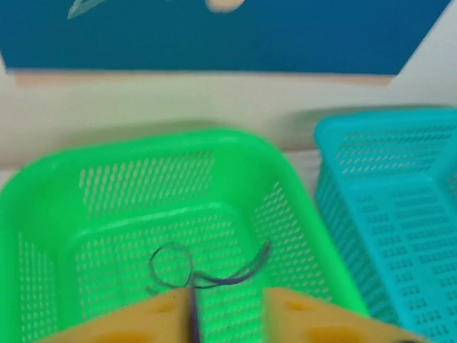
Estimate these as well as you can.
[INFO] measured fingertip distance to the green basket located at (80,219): 306 mm
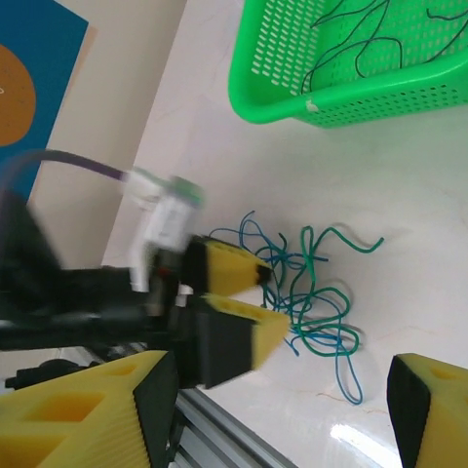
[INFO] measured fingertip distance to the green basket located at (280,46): 369 mm
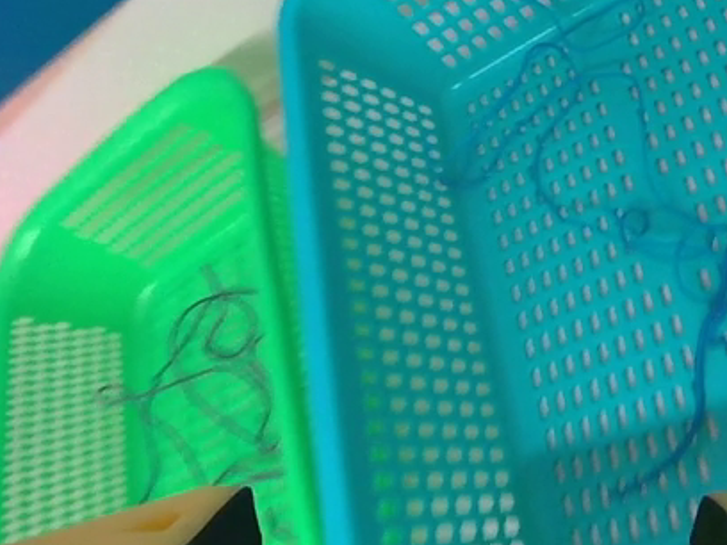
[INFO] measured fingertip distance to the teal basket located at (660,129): 280 mm
